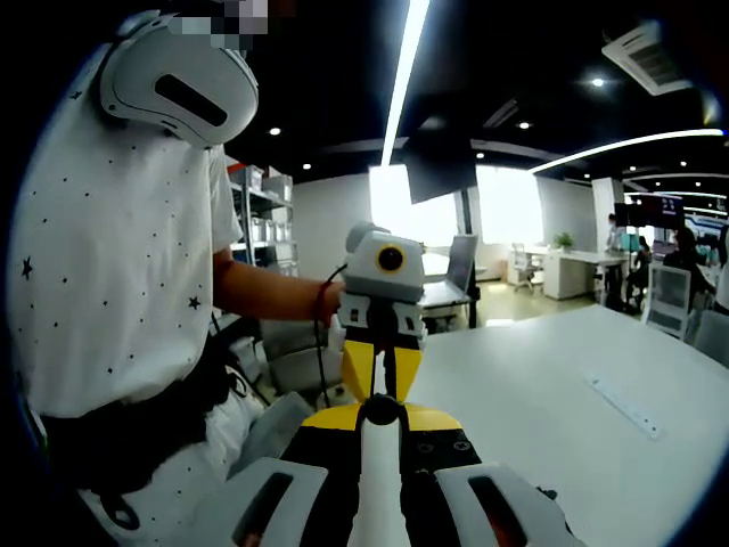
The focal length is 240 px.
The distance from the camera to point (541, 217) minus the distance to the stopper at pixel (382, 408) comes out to 419cm.
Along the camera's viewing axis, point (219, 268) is 33cm out.
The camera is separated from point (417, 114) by 305cm.
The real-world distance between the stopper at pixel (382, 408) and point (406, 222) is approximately 464cm.
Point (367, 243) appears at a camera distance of 23cm.
